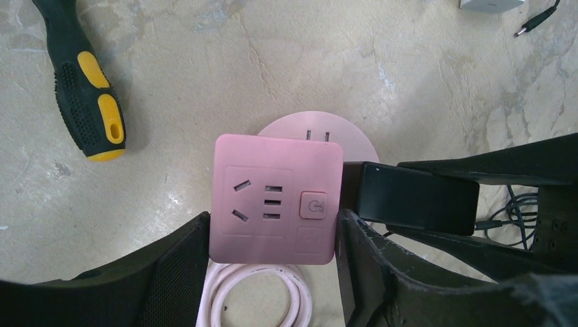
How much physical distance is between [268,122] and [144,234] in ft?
0.390

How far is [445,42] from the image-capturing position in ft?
0.778

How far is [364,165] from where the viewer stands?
0.478 ft

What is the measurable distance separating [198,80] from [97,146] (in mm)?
75

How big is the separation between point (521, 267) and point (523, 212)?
202 mm

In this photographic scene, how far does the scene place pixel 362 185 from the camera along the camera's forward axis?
0.474 feet

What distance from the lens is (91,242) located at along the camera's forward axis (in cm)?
19.9

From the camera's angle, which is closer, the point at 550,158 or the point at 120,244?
the point at 550,158

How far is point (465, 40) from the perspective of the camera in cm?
24.1

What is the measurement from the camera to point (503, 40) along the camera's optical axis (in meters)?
0.249

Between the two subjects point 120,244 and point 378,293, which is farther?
point 120,244

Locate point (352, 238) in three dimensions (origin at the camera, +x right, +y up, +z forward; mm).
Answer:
(23, -28, 113)

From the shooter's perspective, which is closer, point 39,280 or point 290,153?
point 290,153

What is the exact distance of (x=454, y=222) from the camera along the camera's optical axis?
0.503ft

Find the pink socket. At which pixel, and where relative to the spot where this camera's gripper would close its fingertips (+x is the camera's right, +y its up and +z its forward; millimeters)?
[277,195], offset (1, 11, -17)

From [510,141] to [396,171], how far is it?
190 mm

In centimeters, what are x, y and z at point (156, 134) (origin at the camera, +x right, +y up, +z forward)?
(-9.3, 2.1, 19.8)

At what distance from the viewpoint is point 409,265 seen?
79 millimetres
